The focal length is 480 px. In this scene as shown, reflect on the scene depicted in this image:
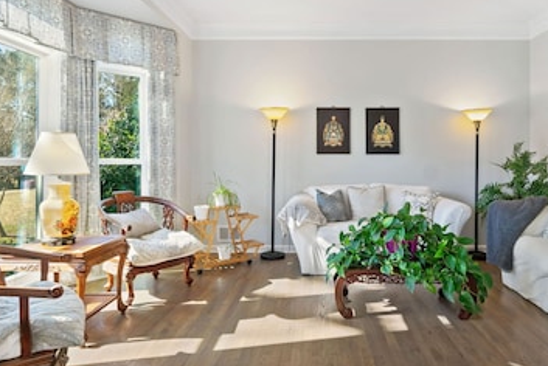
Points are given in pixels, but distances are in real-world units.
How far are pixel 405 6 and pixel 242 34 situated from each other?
201 cm

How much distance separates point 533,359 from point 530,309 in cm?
100

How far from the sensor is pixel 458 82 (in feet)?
18.4

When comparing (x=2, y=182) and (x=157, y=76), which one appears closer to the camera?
(x=2, y=182)

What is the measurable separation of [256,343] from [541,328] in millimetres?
1951

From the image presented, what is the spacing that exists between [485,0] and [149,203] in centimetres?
416

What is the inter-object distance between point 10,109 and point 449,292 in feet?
12.0

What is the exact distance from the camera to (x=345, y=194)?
539 cm

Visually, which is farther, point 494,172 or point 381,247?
point 494,172

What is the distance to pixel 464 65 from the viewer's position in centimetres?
559

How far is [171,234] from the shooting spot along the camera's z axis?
436cm

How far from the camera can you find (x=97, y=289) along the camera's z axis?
4551mm

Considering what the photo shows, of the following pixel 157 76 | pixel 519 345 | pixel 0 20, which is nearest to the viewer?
pixel 519 345

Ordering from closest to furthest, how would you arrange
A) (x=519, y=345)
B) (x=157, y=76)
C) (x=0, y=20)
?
(x=519, y=345), (x=0, y=20), (x=157, y=76)

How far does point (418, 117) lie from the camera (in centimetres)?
569

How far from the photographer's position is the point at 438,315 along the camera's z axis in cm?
351

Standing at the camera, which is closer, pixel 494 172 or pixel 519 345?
pixel 519 345

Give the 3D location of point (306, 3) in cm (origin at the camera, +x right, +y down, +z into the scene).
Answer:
(36, -193, 502)

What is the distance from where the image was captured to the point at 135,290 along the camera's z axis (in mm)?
4469

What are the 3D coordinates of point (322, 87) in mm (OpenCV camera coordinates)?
(609, -1182, 5795)

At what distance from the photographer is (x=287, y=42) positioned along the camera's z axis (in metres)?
5.79

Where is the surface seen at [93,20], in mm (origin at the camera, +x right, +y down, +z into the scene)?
(-1712, -1575, 4735)

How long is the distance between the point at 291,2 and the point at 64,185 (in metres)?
2.90
